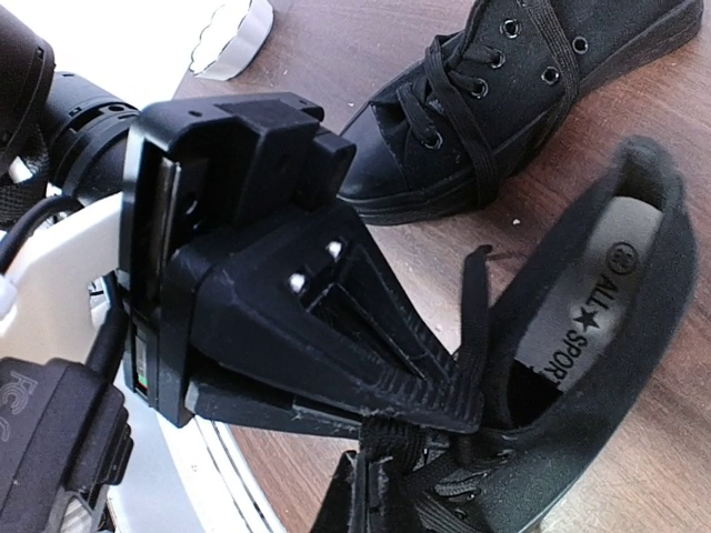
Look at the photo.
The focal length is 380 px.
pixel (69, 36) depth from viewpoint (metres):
0.44
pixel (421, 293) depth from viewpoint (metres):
0.21
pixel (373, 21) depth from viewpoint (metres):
0.27
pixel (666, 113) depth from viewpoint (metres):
0.13
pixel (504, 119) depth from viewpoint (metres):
0.15
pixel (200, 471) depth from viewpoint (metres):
0.32
